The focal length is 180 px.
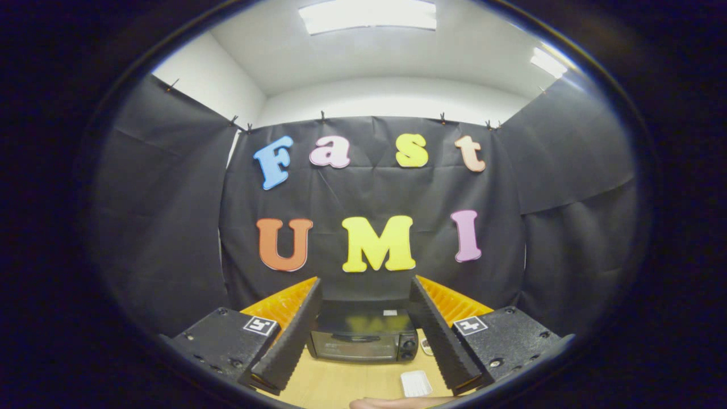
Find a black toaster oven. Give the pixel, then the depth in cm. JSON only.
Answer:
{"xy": [363, 338], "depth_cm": 40.0}

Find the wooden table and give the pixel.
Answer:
[335, 383]

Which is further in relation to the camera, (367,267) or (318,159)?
(318,159)

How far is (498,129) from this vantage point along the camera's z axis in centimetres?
99.8

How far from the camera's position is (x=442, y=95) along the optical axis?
1249 mm

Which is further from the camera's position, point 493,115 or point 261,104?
point 261,104

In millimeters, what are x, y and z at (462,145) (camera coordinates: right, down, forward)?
(602, -459, 1007)

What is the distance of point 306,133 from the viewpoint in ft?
3.34

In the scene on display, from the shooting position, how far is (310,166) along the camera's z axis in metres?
0.96

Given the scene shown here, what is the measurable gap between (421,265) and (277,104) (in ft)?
6.23

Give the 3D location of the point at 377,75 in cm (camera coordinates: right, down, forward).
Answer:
(9.2, -150.0, 134.2)

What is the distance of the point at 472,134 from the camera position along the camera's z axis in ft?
3.42

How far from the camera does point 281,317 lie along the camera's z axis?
0.08 m

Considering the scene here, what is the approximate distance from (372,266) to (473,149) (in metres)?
1.02

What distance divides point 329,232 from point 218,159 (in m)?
0.77

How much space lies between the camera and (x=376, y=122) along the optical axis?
41.35 inches

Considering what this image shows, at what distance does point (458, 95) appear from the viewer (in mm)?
1251

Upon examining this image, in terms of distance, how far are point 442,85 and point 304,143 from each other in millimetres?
1494

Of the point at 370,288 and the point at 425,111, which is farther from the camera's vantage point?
the point at 425,111
